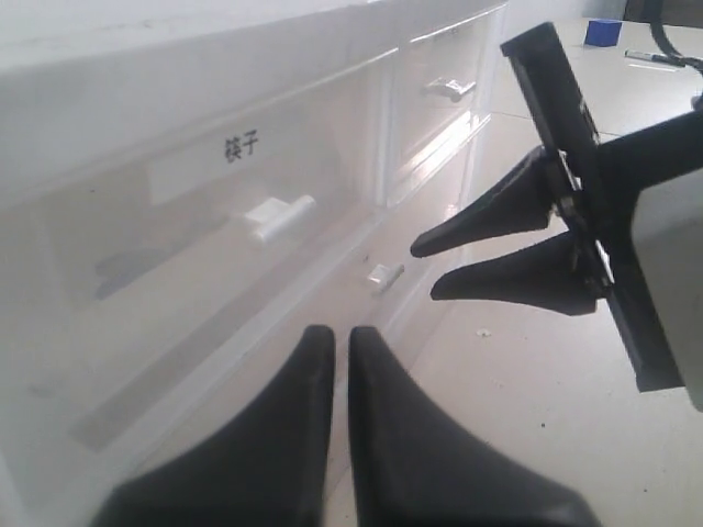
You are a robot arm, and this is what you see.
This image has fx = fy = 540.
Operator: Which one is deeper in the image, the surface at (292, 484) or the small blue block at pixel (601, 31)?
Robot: the small blue block at pixel (601, 31)
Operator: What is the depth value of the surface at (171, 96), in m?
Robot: approximately 0.082m
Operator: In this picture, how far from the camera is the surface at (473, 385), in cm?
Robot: approximately 35.7cm
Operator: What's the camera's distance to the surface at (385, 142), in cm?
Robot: approximately 16.0cm
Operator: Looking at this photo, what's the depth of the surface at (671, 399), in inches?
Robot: approximately 13.5in
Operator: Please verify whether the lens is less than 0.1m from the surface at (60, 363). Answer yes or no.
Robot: yes
